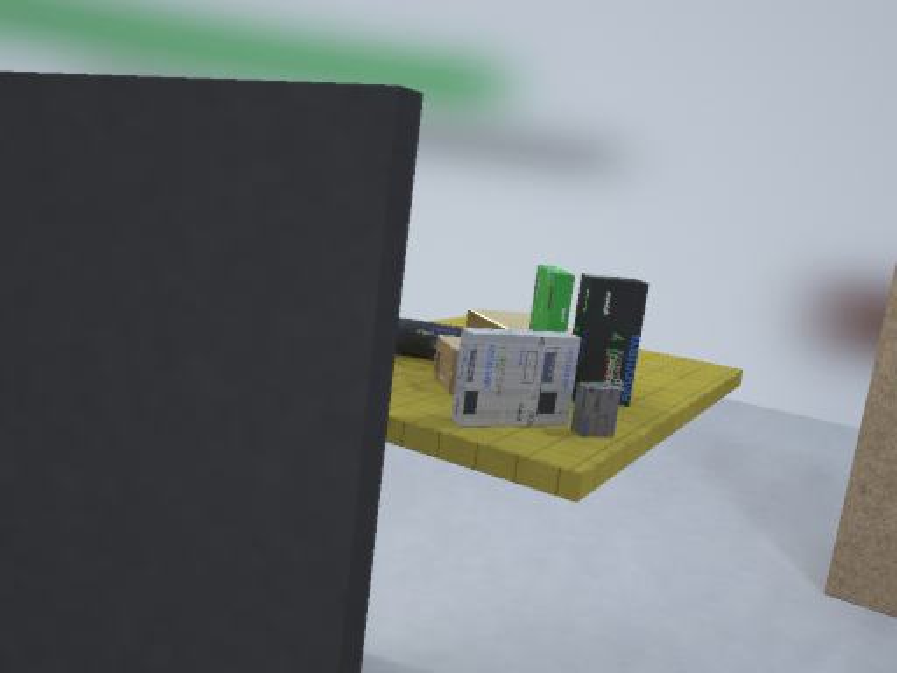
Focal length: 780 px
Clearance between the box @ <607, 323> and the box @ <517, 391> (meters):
0.10 m
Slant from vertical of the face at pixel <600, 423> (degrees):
0 deg
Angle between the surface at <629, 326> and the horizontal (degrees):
90 deg
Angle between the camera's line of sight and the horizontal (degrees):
10 deg
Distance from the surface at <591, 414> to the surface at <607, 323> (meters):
0.17 m
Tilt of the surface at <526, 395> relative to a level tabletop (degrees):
90 deg
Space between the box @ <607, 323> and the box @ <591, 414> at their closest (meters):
0.12 m
